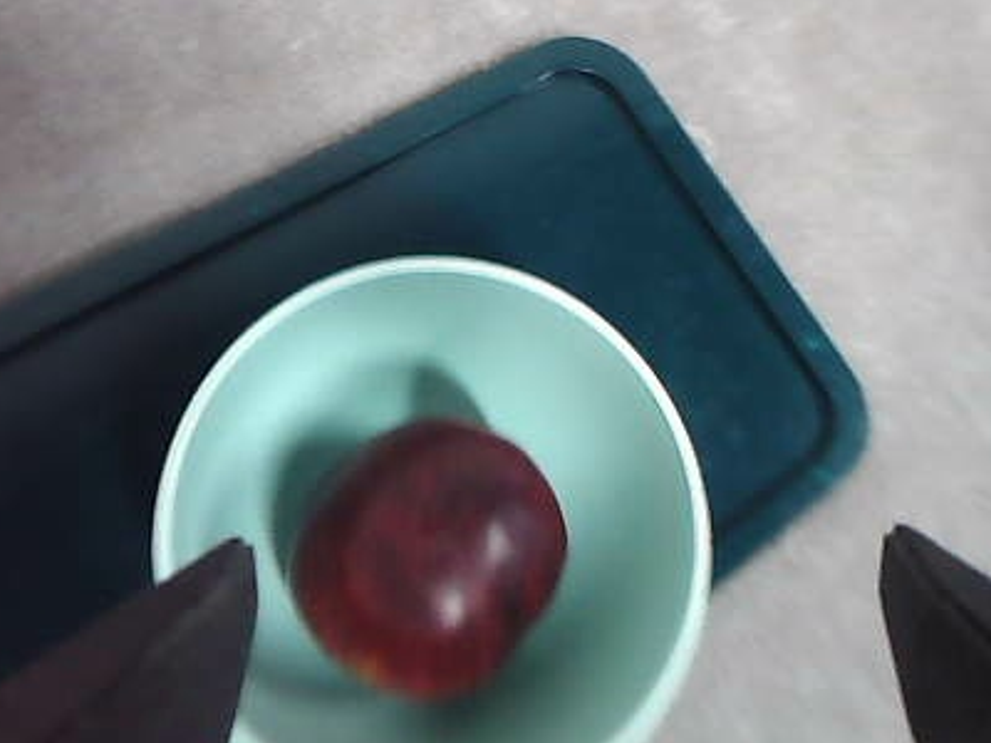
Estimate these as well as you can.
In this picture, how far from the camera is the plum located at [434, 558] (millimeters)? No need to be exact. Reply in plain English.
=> Approximately 243 mm.
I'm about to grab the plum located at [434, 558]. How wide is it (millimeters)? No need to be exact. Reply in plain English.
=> I'd put it at 54 mm.
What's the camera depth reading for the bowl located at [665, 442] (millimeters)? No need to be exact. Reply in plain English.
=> I'd estimate 273 mm.
